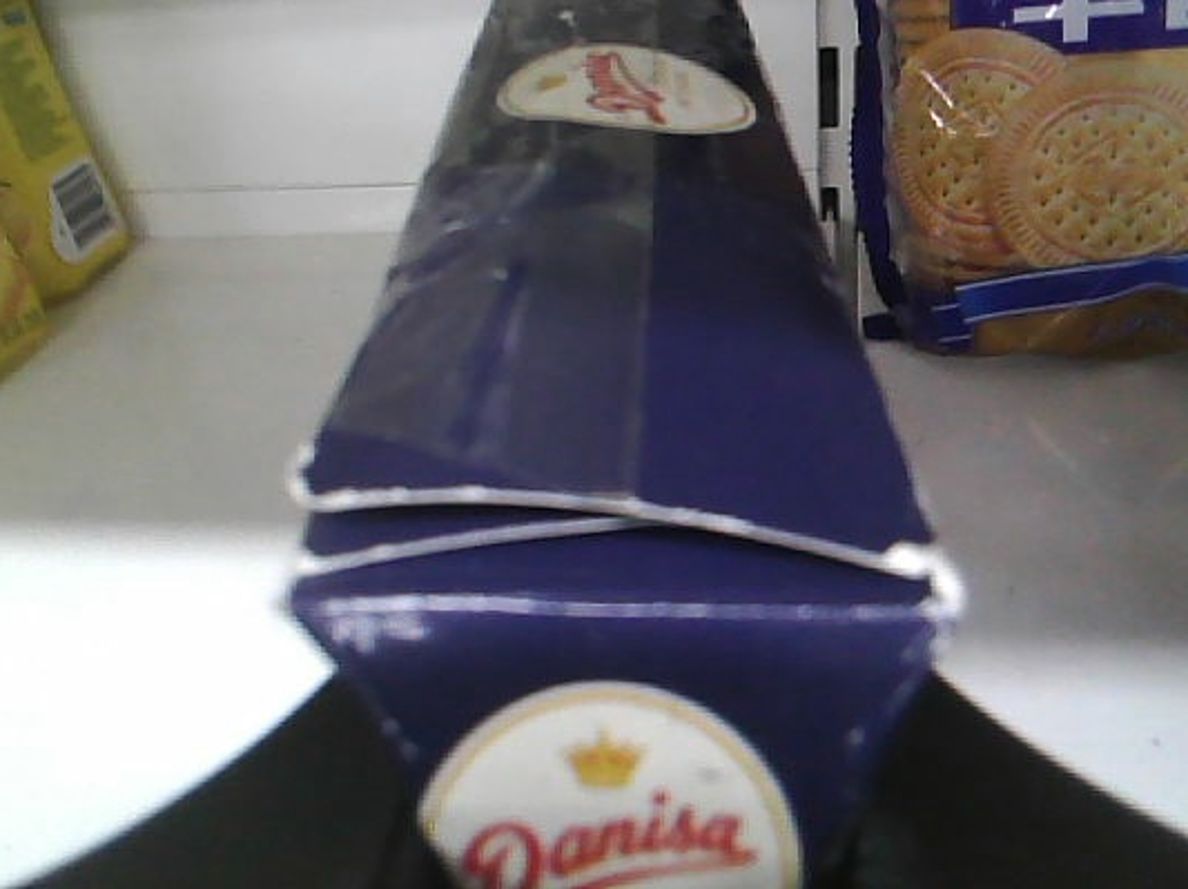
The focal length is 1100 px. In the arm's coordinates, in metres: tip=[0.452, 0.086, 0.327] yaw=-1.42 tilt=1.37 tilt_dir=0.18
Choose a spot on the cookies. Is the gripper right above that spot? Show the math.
Cookies: at (618, 375)
Spot straight below the gripper: (618, 596)
Gap right in the picture ~ 0.005 m
Gap up in the picture ~ -0.024 m, ignoring height (the point only appears above the landing spot because of the viewpoint)
Picture right, in the arm's axes = (cos(yaw), sin(yaw)) = (cos(-1.42), sin(-1.42)) = (0.150, -0.989)
Picture up, in the arm's axes = (-sin(yaw), cos(yaw)) = (0.989, 0.150)
Move = gap right * picture right + gap up * picture up = 0.005 * (0.150, -0.989) + (-0.024) * (0.989, 0.150) = (-0.023, -0.009) m
New position = tip + move = (0.452, 0.086) + (-0.023, -0.009) = (0.429, 0.077) m
Length of the move = sqrt((-0.023)**2 + (-0.009)**2) = 0.025 m
Lined up (within 0.02 m)? 0.025 >= 0.02, so no
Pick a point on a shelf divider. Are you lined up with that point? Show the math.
Shelf divider: at (830, 88)
Spot straight below the gripper: (618, 596)
Gap right in the picture ~ 0.066 m
Gap up in the picture ~ 0.262 m
Picture right, in the arm's axes = (cos(yaw), sin(yaw)) = (cos(-1.42), sin(-1.42)) = (0.150, -0.989)
Picture up, in the arm's axes = (-sin(yaw), cos(yaw)) = (0.989, 0.150)
Move = gap right * picture right + gap up * picture up = 0.066 * (0.150, -0.989) + 0.262 * (0.989, 0.150) = (0.269, -0.026) m
New position = tip + move = (0.452, 0.086) + (0.269, -0.026) = (0.721, 0.060) m
Length of the move = sqrt(0.269**2 + (-0.026)**2) = 0.270 m
Lined up (within 0.02 m)? 0.270 >= 0.02, so no
